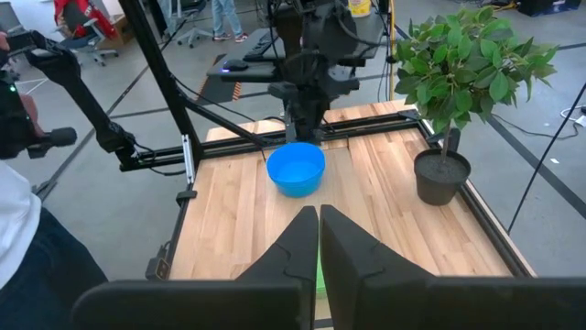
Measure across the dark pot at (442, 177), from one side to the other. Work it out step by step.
Actual size ≈ 10.4 cm
Edges: (442, 160), (442, 204)
Size in pixels = 204 - 160 = 44 px
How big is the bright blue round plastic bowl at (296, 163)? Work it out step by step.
Actual size ≈ 11.5 cm
Edges: (267, 169), (323, 169)
Size in pixels = 323 - 267 = 56 px
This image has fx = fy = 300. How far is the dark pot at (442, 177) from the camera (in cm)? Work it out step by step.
Depth = focal length * actual size / size in pixels = 300 * 10.4 / 44 = 70.9 cm
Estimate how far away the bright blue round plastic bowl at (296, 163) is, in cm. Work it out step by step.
Depth = focal length * actual size / size in pixels = 300 * 11.5 / 56 = 61.6 cm
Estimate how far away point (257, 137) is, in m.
0.98
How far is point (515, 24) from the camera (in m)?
3.38
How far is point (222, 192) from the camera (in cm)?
86.6
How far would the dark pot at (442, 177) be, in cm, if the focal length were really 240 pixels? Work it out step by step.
Depth = focal length * actual size / size in pixels = 240 * 10.4 / 44 = 56.7 cm
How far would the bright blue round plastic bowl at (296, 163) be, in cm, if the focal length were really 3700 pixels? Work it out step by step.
Depth = focal length * actual size / size in pixels = 3700 * 11.5 / 56 = 759.8 cm
